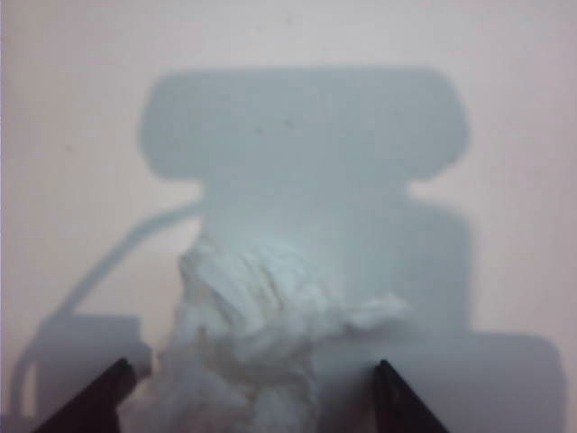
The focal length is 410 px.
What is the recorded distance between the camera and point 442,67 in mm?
101

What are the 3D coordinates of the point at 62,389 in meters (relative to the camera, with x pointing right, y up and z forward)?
(-0.064, -0.048, 0.113)

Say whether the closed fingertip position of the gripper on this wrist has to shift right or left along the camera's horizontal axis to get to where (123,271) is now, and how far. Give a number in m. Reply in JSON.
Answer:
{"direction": "left", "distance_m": 0.036}

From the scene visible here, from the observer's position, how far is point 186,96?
4.20 inches

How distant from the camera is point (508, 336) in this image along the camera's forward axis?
0.102 metres

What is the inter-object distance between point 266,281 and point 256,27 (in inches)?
2.53

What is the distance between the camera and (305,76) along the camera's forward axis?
104mm

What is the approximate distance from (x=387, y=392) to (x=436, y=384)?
0.74 inches

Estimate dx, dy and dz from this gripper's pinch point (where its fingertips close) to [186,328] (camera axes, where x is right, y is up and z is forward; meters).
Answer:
(-0.017, 0.009, 0.005)

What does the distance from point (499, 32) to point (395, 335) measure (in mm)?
78

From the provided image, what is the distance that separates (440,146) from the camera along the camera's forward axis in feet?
0.333

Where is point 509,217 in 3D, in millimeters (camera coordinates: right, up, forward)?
(53, -1, 101)

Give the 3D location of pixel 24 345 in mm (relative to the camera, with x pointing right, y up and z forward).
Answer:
(-74, -36, 114)

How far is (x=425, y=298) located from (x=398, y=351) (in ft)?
0.050

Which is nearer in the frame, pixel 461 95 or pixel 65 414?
pixel 65 414

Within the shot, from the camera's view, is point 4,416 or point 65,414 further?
point 4,416

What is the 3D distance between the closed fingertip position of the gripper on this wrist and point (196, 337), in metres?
0.017

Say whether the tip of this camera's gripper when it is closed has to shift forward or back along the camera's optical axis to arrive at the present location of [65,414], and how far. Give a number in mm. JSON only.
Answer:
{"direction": "back", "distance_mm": 18}

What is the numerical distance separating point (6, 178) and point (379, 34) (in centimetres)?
10.5

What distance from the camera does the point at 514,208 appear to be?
10.0 cm

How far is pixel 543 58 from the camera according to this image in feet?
0.323

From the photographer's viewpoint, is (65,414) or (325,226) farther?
(325,226)

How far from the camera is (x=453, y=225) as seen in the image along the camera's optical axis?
10.2 centimetres

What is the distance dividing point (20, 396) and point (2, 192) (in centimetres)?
5.7

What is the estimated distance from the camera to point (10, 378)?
0.115m
